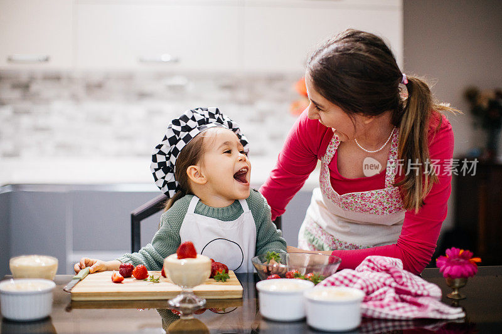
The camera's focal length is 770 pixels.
* **the glass bowl of strawberries at (295, 266) z-depth:** 5.2ft
* **the white ceramic bowl at (334, 307) distance from lens:** 4.2ft
* **depth to the red and white checkered cloth:** 4.6ft
* **estimated depth of the glass dessert cup at (187, 282):** 4.5ft
* **the pearl necklace depth value:** 6.3ft
* **camera depth of the girl's checkered chef hat:** 6.2ft
* **the surface at (314, 138) observed depth:** 6.5ft
